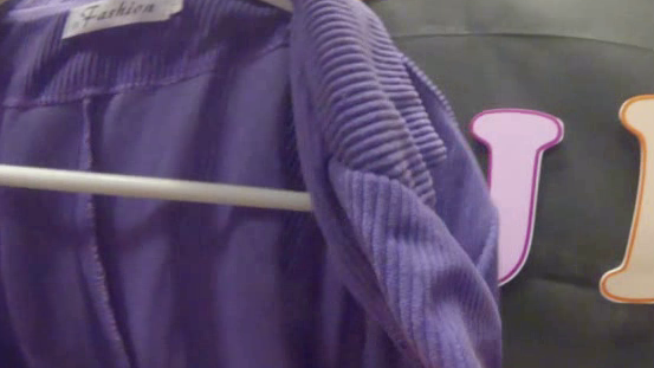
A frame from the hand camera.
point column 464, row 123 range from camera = 0.52 metres
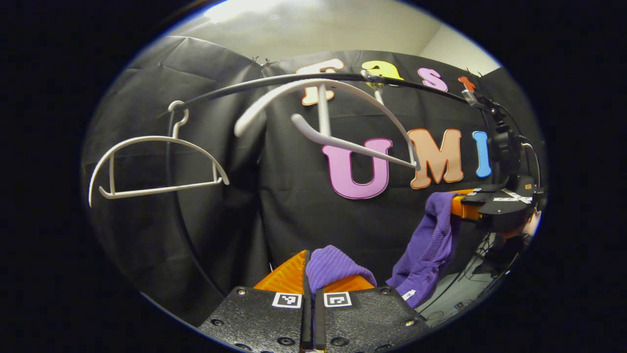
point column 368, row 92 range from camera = 0.63 metres
